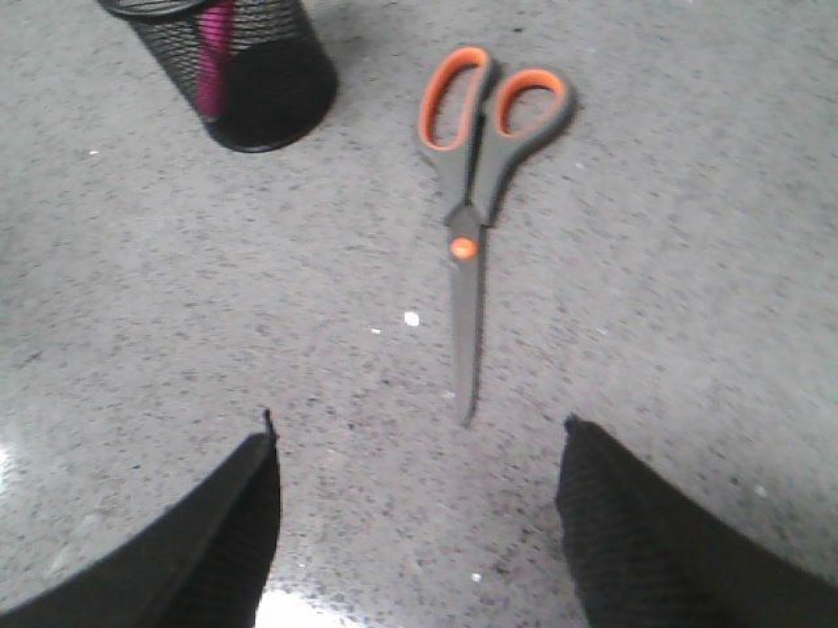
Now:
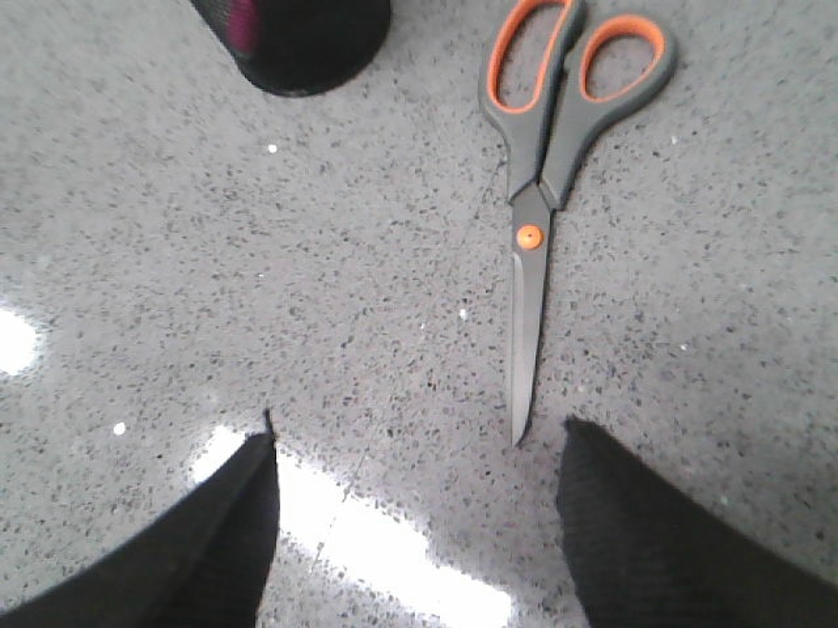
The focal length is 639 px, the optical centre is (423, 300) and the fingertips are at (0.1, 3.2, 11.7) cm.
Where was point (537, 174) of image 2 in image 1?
[466, 198]
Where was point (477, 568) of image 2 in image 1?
[434, 539]
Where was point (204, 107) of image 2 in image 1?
[177, 166]
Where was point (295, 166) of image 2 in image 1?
[258, 208]
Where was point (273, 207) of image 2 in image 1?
[239, 243]
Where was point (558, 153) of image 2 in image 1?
[483, 180]
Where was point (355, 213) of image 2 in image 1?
[312, 242]
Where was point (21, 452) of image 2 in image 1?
[5, 474]
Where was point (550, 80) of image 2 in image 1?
[472, 122]
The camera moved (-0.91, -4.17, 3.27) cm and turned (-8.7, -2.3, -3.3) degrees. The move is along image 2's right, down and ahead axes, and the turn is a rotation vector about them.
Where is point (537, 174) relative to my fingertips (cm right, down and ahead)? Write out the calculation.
Match in image 1: (466, 198)
Lens distortion: small
Without the rotation = (466, 198) rotated by (8.7, 2.3, 3.3) degrees = (503, 98)
Parallax in y = 98 - 174 = -76 px
Pixels from centre = 98 - 300 = -202 px
Depth = (focal length × move down - pixels from centre × move ahead) / parallax = (639 × (-4.17) - (-202) × 3.27) / (-76) = (-2664.63 - (-660.54)) / (-76) = -2004.09 / (-76) = 26.4 cm
Right of the camera = (x - centre x) × depth / focal length = (537 - 423) × 26.4 / 639 = 4.7 cm
Down from the camera = (y - centre y) × depth / focal length = (174 - 300) × 26.4 / 639 = -5.2 cm
From the fingertips = (right, down, depth) - fingertips = (4.7, -5.2, 26.4) - (0.1, 3.2, 11.7) = (4.6, -8.4, 14.7) cm
If I closed now, would that point be between the fingertips? no
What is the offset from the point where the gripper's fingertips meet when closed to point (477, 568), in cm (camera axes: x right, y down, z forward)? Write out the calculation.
Match in image 1: (434, 539)
Lens distortion: small
Without the rotation = (434, 539) rotated by (8.7, 2.3, 3.3) degrees = (448, 435)
Parallax in y = 435 - 568 = -133 px
Pixels from centre = 435 - 300 = 135 px
Depth = (focal length × move down - pixels from centre × move ahead) / parallax = (639 × (-4.17) - 135 × 3.27) / (-133) = (-2664.63 - 441.45) / (-133) = -3106.08 / (-133) = 23.4 cm
Right of the camera = (x - centre x) × depth / focal length = (477 - 423) × 23.4 / 639 = 2.0 cm
Down from the camera = (y - centre y) × depth / focal length = (568 - 300) × 23.4 / 639 = 9.8 cm
From the fingertips = (right, down, depth) - fingertips = (2.0, 9.8, 23.4) - (0.1, 3.2, 11.7) = (1.9, 6.6, 11.7) cm
If I closed now, would that point be between the fingertips? no
